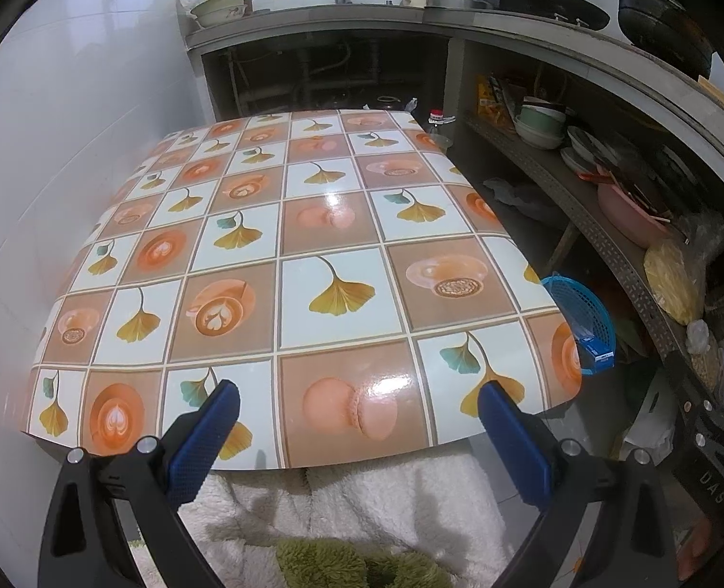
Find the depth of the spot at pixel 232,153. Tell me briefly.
Roughly 430 mm from the viewpoint.
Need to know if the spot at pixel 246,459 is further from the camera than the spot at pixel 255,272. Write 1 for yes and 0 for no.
0
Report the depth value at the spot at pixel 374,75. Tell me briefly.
Its depth is about 1163 mm.
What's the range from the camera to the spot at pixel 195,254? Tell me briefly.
Approximately 274 mm.
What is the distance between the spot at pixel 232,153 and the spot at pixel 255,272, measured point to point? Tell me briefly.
My estimate is 309 mm.
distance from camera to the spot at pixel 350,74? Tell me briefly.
Looks like 1152 mm.
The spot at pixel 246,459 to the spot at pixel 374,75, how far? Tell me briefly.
I get 1554 mm.
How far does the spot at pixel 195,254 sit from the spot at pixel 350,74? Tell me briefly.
roughly 1360 mm
